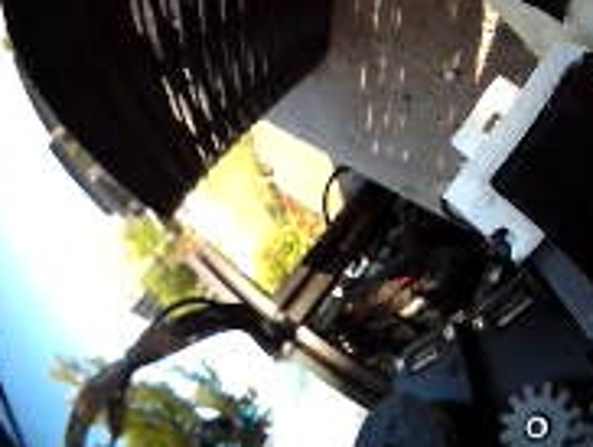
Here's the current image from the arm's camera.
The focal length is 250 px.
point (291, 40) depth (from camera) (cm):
11.1
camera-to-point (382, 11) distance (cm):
9.4
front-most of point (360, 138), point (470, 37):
point (470, 37)
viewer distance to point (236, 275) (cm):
36.0
